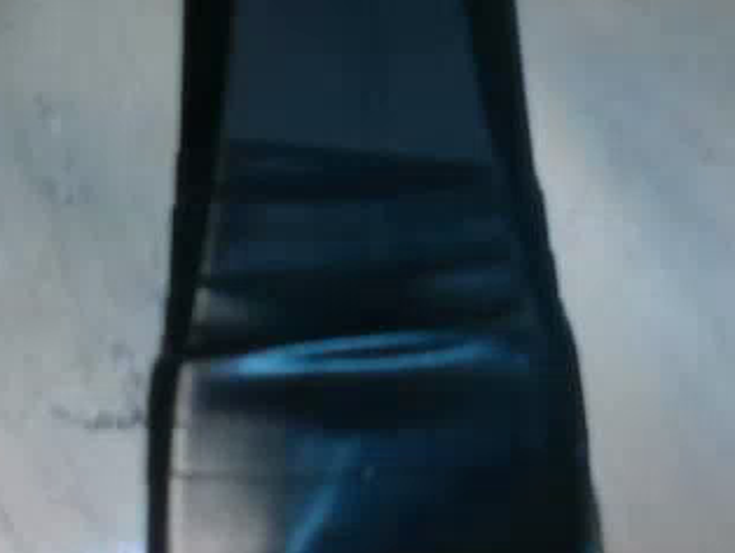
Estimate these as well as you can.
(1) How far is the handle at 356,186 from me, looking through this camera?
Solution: 8.4 centimeters.
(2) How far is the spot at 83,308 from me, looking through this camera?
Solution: 26.9 centimeters.
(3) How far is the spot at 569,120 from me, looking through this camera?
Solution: 28.6 centimeters.
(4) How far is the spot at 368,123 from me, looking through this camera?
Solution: 8.5 centimeters.
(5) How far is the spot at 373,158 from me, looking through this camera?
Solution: 8.4 centimeters.
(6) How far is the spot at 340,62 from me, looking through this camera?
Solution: 8.6 centimeters.
